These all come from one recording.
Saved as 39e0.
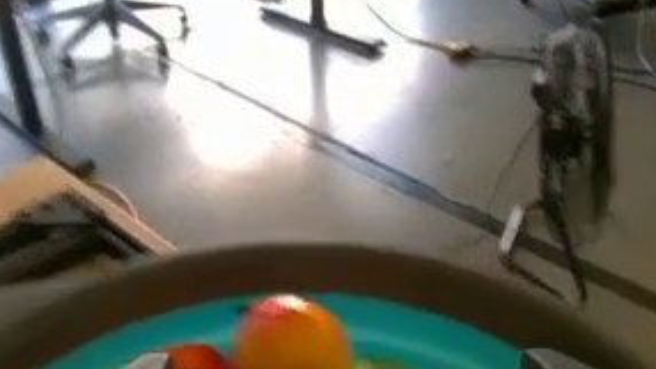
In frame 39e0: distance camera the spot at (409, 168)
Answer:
approx. 2.35 m
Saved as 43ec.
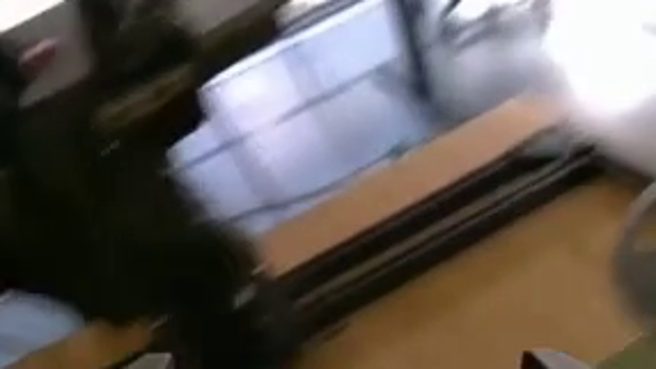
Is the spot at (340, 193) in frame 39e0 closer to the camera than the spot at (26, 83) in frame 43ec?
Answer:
nope
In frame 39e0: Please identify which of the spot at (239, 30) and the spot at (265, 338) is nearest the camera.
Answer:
the spot at (265, 338)
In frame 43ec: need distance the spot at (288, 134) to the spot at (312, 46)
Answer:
approx. 0.84 m
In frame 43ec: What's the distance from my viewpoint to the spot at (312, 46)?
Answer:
approx. 3.63 m
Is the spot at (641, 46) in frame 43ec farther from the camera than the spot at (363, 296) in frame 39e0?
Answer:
yep
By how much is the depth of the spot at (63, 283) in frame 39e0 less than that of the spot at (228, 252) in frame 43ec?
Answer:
0.36 m
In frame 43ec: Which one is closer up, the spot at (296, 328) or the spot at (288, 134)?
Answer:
the spot at (296, 328)
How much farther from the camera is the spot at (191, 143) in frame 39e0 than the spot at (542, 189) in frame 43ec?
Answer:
1.84 m
